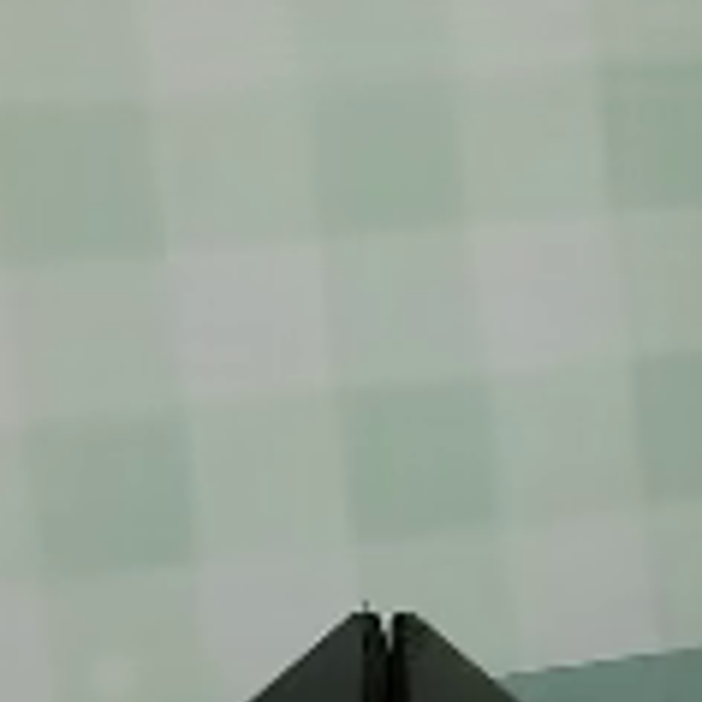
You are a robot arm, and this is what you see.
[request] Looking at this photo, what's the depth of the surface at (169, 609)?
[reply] 35.0 cm
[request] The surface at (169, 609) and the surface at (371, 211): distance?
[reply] 11.1 cm
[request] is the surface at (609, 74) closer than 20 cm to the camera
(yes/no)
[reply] No
